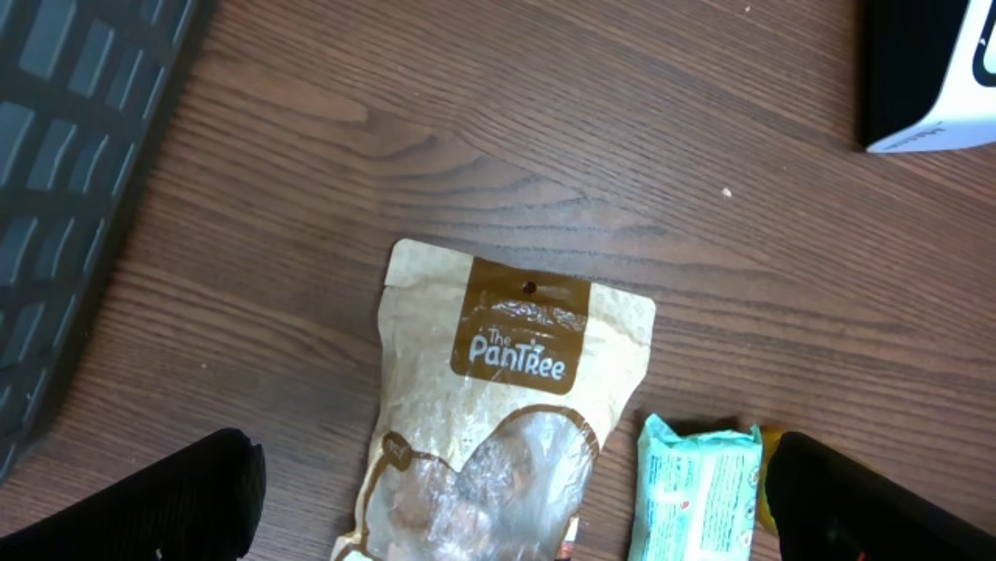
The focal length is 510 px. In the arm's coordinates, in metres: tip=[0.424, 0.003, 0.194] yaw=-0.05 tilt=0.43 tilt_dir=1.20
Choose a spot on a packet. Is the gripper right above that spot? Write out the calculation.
Packet: at (701, 469)
Where the gripper would land: (450, 329)
Error right in the image: about 0.143 m
Error up in the image: about -0.082 m
Image right, in the arm's axes = (cos(yaw), sin(yaw)) = (cos(-0.05), sin(-0.05)) = (0.999, -0.050)
Image up, in the arm's axes = (-sin(yaw), cos(yaw)) = (0.050, 0.999)
Move = error right * image right + error up * image up = 0.143 * (0.999, -0.050) + (-0.082) * (0.050, 0.999) = (0.139, -0.089) m
Goal = tip + move = (0.424, 0.003) + (0.139, -0.089) = (0.563, -0.086) m
Distance to move = sqrt(0.139^2 + (-0.089)^2) = 0.165 m
Lined up (within 0.02 m)? 0.165 >= 0.02, so no
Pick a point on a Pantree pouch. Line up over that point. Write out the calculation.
Pantree pouch: at (517, 345)
Where the gripper would land: (450, 329)
Error right in the image: about 0.034 m
Error up in the image: about -0.008 m
Image right, in the arm's axes = (cos(yaw), sin(yaw)) = (cos(-0.05), sin(-0.05)) = (0.999, -0.050)
Image up, in the arm's axes = (-sin(yaw), cos(yaw)) = (0.050, 0.999)
Move = error right * image right + error up * image up = 0.034 * (0.999, -0.050) + (-0.008) * (0.050, 0.999) = (0.034, -0.010) m
Goal = tip + move = (0.424, 0.003) + (0.034, -0.010) = (0.458, -0.007) m
Distance to move = sqrt(0.034^2 + (-0.010)^2) = 0.035 m
Already lined up (within 0.02 m)? 0.035 >= 0.02, so no
